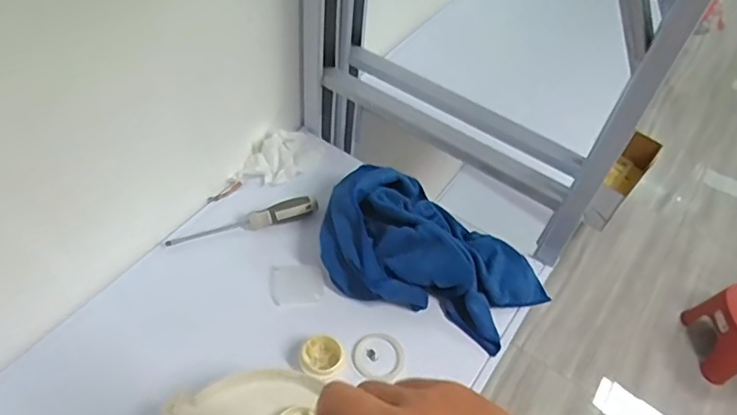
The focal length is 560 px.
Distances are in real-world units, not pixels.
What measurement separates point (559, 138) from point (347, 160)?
0.310 meters

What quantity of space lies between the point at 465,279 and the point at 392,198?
126 millimetres

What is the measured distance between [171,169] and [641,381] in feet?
5.332

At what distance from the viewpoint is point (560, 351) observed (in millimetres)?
1777

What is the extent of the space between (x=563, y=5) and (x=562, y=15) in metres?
0.012

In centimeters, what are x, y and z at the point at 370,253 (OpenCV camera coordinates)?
(0.2, 5.2, 63.6)

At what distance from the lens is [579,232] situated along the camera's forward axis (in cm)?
186.3

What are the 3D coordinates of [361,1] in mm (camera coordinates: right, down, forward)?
(-9, -272, 738)

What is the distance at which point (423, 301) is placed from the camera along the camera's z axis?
0.640 metres

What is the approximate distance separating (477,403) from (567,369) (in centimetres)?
159.8

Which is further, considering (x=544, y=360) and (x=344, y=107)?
(x=544, y=360)

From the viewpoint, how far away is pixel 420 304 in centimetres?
63.9

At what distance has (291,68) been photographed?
0.754 metres

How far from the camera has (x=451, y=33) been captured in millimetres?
866

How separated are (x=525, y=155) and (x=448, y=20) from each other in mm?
277

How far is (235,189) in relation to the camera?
751 millimetres

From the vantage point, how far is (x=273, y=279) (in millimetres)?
659

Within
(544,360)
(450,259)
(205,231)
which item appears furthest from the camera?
(544,360)

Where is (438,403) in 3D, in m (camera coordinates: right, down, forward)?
(0.038, 0.106, 0.303)

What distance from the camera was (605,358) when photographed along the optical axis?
5.899ft

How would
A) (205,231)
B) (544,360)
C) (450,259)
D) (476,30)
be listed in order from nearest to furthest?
(450,259)
(205,231)
(476,30)
(544,360)

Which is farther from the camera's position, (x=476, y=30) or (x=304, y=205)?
(x=476, y=30)

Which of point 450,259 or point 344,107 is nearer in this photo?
point 450,259
